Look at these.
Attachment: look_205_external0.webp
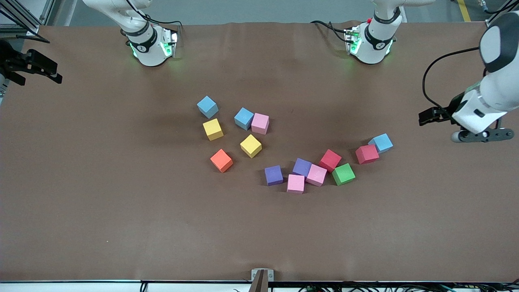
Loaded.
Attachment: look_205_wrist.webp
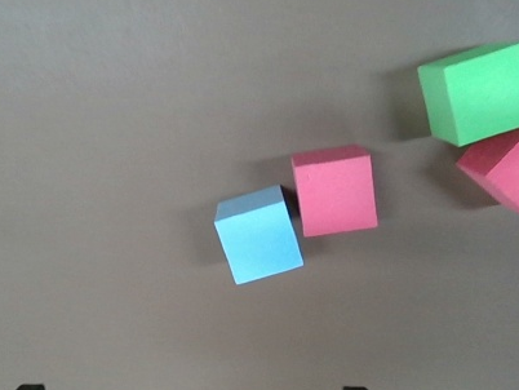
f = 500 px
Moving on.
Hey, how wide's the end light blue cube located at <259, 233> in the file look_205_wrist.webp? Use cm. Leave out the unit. 6.1
